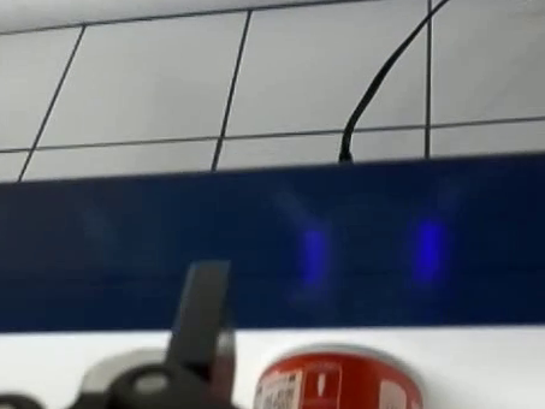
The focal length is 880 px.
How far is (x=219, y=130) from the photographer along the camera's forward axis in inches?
34.30

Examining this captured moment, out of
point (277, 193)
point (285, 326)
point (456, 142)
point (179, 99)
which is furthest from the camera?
point (179, 99)

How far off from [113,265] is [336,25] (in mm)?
675

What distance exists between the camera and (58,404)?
330mm

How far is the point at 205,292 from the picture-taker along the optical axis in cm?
14.4

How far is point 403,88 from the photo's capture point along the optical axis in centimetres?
85.2

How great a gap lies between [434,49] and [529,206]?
615 millimetres

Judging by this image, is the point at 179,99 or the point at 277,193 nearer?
the point at 277,193

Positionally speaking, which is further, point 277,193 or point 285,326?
point 277,193

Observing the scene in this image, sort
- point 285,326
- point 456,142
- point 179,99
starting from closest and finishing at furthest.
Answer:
point 285,326 < point 456,142 < point 179,99

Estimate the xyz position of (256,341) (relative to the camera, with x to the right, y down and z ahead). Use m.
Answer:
(-0.005, 0.044, 0.287)

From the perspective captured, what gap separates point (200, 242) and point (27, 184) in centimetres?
8.5

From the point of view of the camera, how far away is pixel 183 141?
872 millimetres

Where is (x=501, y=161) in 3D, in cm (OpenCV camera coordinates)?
(8.0, -1.5, 30.5)

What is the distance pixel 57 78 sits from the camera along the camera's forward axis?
3.261 ft

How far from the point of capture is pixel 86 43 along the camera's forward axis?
3.357ft

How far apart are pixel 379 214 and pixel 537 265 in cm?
5.6

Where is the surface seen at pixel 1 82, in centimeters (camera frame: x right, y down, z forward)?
(-30.6, -13.8, 101.1)

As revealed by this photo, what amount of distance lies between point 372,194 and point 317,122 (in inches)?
21.41

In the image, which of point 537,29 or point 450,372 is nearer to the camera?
point 450,372

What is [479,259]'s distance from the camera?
28.1 cm

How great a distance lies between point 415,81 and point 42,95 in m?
0.41

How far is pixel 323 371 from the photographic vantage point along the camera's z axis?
0.915 feet
